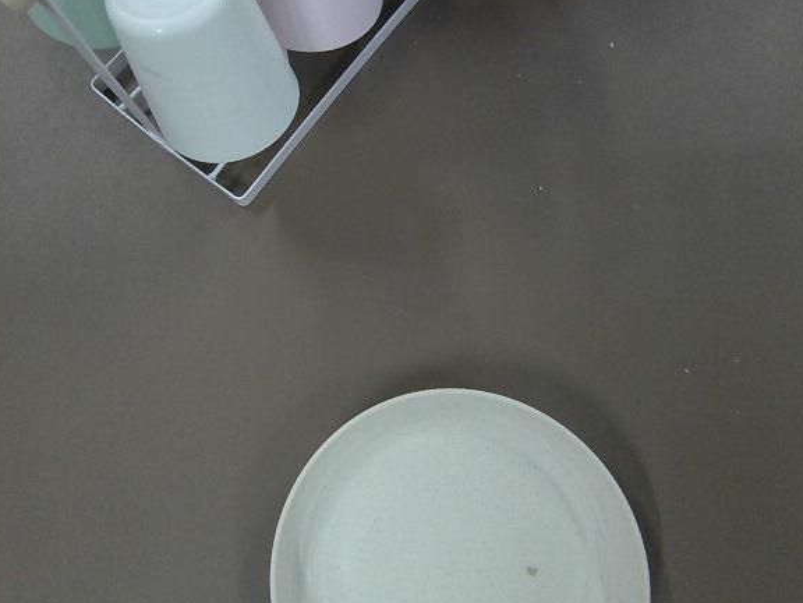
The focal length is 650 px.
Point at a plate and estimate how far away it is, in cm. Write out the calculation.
Position in the image: (450, 497)
Edges: (287, 499), (625, 499)
Size in the image = 625 - 287 = 338 px
True size ≈ 18.3 cm
Distance from the camera = focal length · true size / size in the image = 650 · 18.3 / 338 = 35.2 cm
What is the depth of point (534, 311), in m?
0.395
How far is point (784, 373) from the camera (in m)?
0.381
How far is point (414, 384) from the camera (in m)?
0.390
